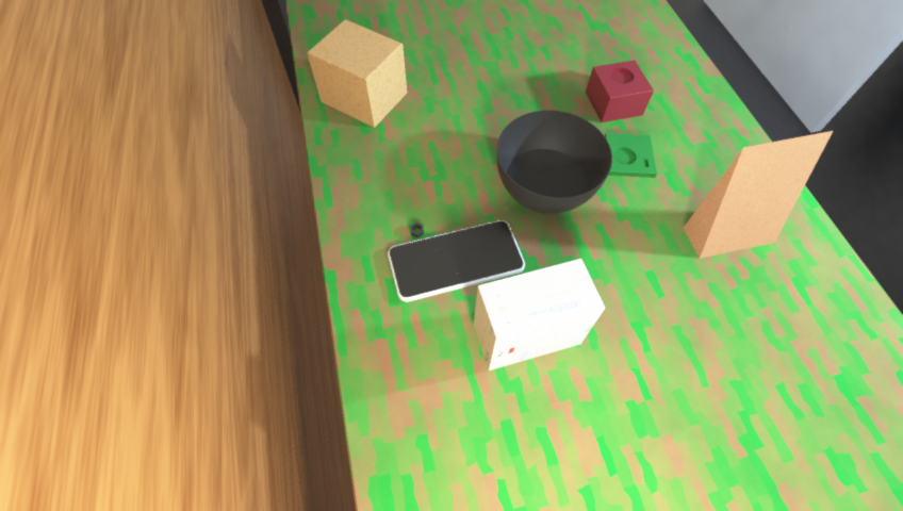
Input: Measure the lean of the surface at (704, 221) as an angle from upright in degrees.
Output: 0
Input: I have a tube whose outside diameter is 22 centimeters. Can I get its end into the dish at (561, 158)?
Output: No.
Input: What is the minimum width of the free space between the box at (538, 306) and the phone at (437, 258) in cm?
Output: 5
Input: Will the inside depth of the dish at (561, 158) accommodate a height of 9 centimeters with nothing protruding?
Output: No.
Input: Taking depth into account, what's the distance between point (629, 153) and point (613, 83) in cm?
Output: 10
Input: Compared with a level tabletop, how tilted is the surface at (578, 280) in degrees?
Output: 0
